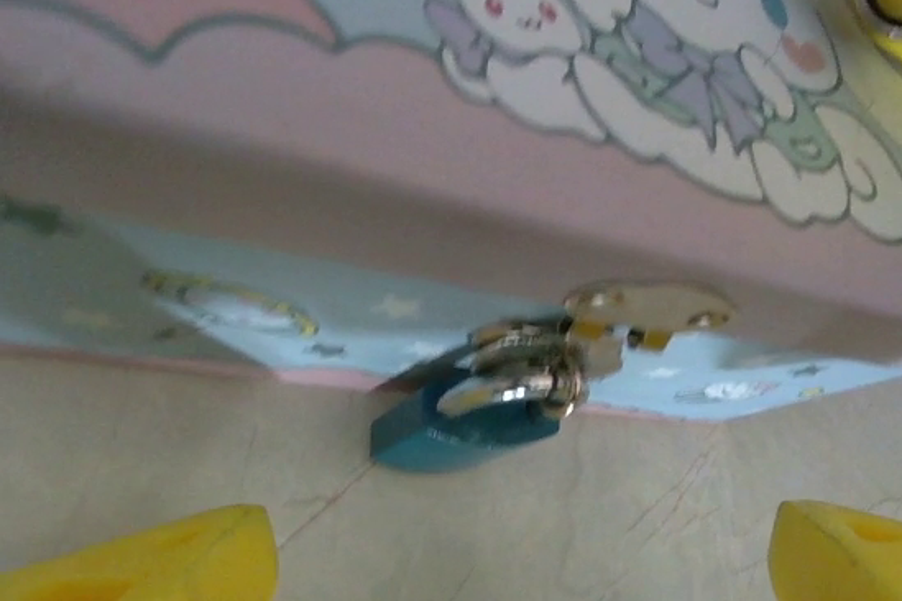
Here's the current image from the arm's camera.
Left or right: which direction should I push the hasp @ x=644, y=306 to close its gap with the photo's centre line?
left
Suppose the picture is drawn on a screen starting at its bottom row. Which shows up first, the hasp @ x=644, y=306 or the padlock @ x=469, y=424?
the padlock
Looking from the camera, should the label 'the hasp @ x=644, y=306 is on the left of the padlock @ x=469, y=424' be rejected?
yes
With scissors working up from the picture's bottom, which of the padlock @ x=469, y=424 or the hasp @ x=644, y=306 do they reach first?
the padlock
